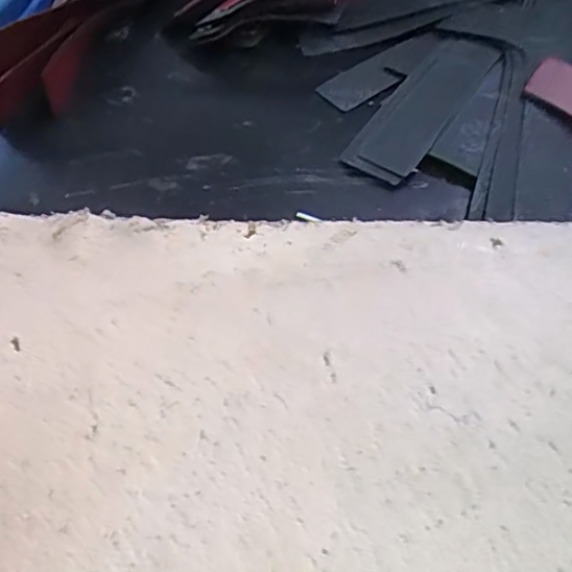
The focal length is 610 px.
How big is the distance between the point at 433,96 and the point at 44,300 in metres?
0.192

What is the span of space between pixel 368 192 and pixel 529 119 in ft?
0.272

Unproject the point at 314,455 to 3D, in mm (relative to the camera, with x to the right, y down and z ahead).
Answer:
(8, 44, 159)

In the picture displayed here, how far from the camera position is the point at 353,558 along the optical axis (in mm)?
143

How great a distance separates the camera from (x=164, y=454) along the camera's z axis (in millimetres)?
162

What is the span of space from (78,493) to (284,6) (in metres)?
0.275

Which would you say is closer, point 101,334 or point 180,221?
point 101,334

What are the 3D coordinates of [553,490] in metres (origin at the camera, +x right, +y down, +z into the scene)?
(0.067, 0.051, 0.152)

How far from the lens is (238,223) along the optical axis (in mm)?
213

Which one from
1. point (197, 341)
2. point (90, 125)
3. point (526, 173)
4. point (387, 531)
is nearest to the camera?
point (387, 531)

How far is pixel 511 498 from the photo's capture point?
0.496ft

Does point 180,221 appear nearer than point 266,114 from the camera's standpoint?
Yes

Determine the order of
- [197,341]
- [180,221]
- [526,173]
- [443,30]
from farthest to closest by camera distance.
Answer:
[443,30]
[526,173]
[180,221]
[197,341]

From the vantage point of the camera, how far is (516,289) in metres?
0.192

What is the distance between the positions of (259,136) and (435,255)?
119 millimetres

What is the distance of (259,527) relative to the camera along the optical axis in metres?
0.149

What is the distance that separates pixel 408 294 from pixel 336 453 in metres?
0.058

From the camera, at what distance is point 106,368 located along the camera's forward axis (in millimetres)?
178

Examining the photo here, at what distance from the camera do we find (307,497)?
152 mm

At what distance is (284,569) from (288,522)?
0.035 feet

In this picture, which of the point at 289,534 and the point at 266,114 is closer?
the point at 289,534

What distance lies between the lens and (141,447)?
162 millimetres

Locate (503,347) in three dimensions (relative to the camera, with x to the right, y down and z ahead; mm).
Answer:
(64, 18, 178)
